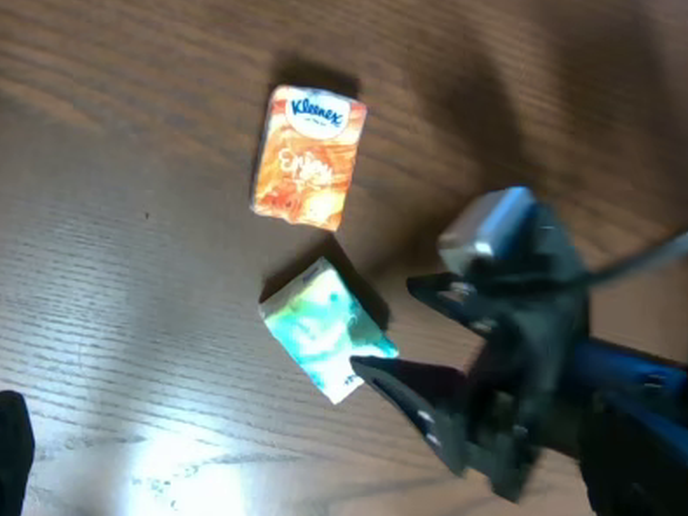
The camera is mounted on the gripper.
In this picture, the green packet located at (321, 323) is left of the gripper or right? Right, as far as I can tell.
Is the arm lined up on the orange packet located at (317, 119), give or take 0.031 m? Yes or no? Yes.
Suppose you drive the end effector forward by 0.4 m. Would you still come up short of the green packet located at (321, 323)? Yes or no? No.
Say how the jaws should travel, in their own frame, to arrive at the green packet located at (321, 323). Go 0.012 m to the right, 0.124 m down and 0.202 m forward.
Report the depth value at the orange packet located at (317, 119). 0.311 m, roughly.
